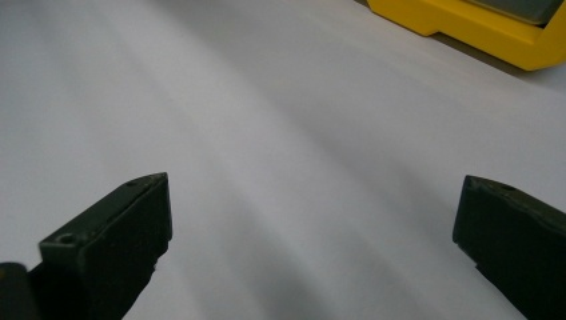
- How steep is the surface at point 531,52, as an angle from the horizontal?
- 88 degrees.
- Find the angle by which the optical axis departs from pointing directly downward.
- 33 degrees.
